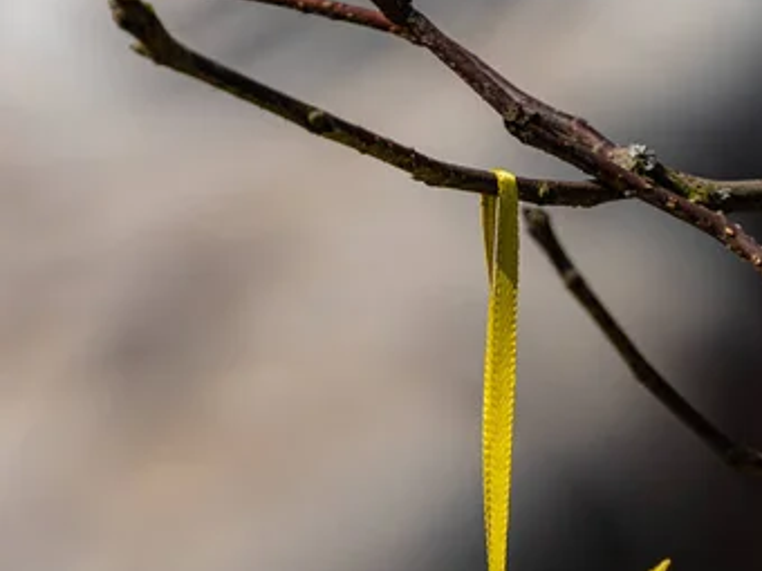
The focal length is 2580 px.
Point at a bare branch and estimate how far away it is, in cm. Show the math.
Position in the image: (321, 119)
Opposite edges: (115, 21), (603, 200)
Size in pixels = √((603 − 115)² + (200 − 21)²) = 520 px
Physical size ≈ 6.5 cm
Depth = focal length × physical size ÷ size in pixels = 2580 × 6.5 ÷ 520 = 32.2 cm
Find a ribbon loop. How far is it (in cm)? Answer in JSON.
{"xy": [503, 457], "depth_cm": 39.2}
